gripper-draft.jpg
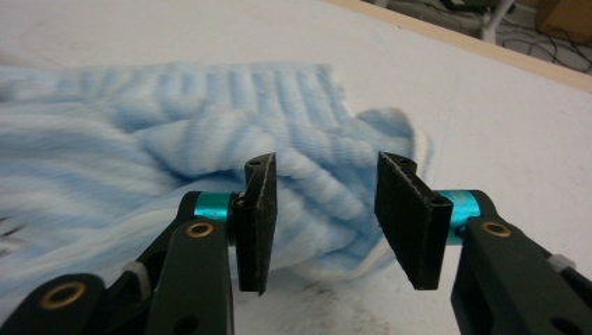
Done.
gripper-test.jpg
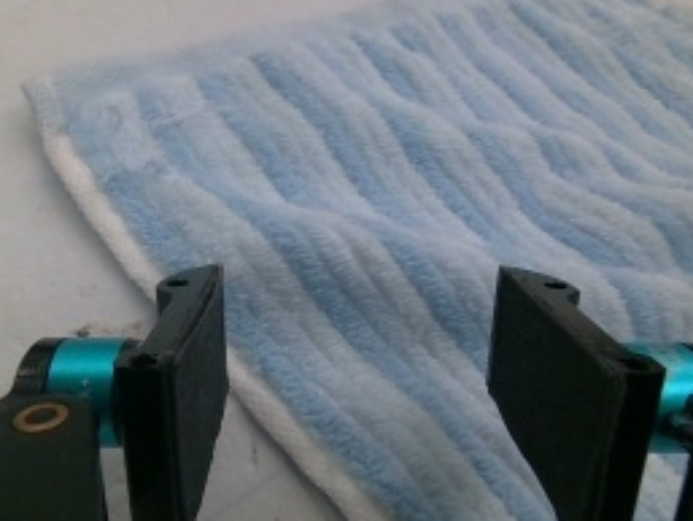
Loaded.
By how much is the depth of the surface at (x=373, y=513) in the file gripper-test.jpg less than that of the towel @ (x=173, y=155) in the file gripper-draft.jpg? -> 0.050 m
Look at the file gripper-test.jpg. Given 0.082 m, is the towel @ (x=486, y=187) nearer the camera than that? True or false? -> false
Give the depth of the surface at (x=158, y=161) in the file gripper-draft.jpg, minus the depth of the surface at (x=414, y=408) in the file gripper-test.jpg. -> 0.050 m
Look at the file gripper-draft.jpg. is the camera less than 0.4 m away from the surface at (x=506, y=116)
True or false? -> true
